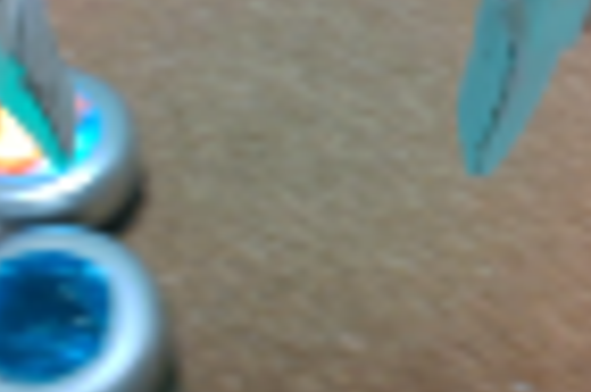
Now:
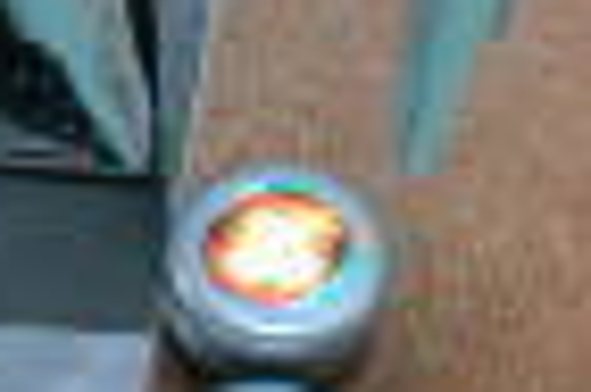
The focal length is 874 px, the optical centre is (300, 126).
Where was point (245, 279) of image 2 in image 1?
[3, 160]
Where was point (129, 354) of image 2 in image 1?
hidden
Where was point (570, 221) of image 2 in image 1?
[301, 65]
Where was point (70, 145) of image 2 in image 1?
out of view
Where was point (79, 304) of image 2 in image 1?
hidden
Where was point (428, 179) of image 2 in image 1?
[180, 63]
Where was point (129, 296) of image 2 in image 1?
hidden
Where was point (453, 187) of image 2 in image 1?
[202, 64]
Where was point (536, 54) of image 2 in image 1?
out of view
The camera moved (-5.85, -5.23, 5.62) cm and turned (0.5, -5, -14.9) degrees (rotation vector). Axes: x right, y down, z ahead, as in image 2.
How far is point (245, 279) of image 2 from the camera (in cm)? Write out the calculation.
Match in image 1: (3, 160)
Lens distortion: small
With the camera's turn undone = (3, 160) rotated by (-0.5, 5, 14.9) degrees = (85, 101)
Disparity in y = 101 - 279 = -178 px
Pixels from centre = 101 - 126 = -25 px
Depth = (focal length * move down - pixels from centre * move ahead) / disparity = (874 * (-5.23) - (-25) * 5.62) / (-178) = (-4571.02 - (-140.5)) / (-178) = -4430.52 / (-178) = 24.9 cm
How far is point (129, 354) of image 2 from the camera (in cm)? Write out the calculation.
Match in image 1: hidden, so can't triangulate
Depth by eye ≈ 71.8 cm
